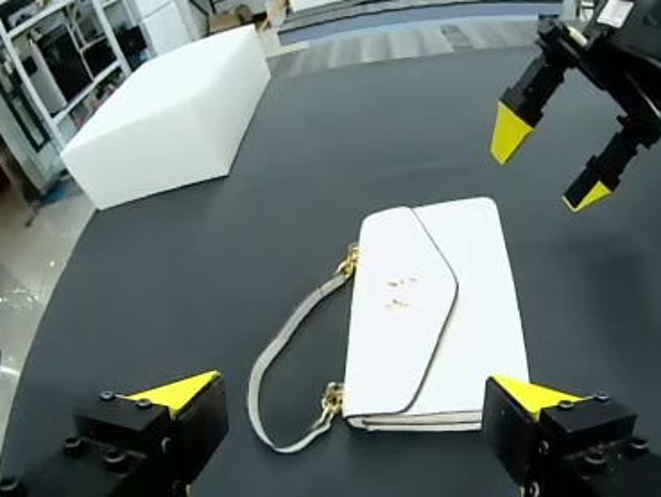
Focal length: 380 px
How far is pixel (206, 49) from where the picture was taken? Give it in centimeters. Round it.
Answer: Maybe 68 cm.
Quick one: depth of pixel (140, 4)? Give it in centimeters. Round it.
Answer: The depth is 342 cm.
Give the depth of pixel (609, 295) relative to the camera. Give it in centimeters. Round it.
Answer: Depth: 30 cm.
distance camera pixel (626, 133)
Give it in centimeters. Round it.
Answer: 22 cm.
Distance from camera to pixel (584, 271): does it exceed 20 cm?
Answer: yes
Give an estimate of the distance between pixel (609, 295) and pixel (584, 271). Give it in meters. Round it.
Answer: The distance is about 0.04 m.
